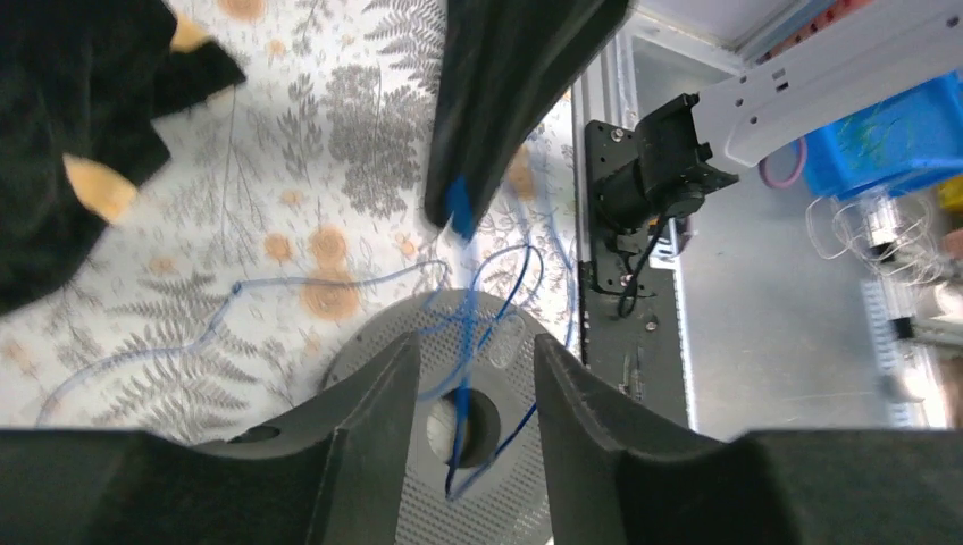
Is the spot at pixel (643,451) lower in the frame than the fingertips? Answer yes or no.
yes

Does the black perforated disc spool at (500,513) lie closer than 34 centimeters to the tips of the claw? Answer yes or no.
yes

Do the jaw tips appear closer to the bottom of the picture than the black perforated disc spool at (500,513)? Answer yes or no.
no

